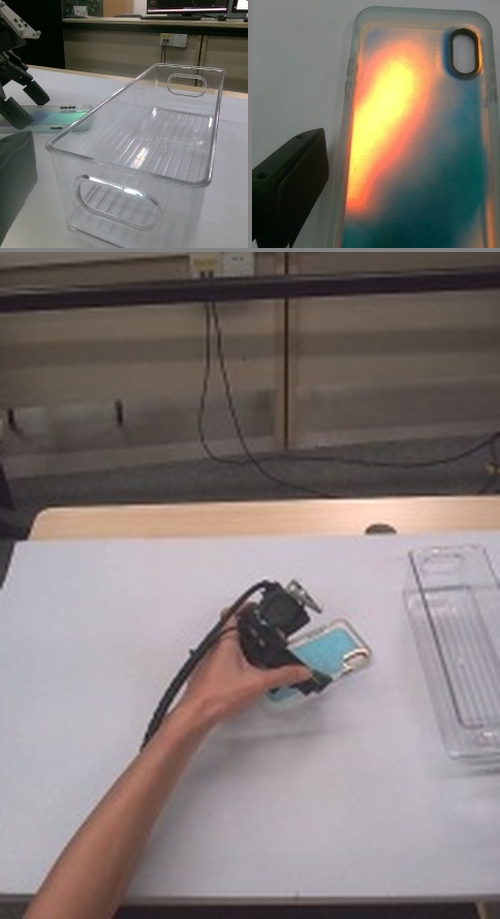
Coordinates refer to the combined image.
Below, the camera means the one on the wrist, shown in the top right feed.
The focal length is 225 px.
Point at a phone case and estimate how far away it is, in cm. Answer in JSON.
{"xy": [419, 134], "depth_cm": 11.3}
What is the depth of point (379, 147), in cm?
11.0
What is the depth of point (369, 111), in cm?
11.5
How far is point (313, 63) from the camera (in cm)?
12.1
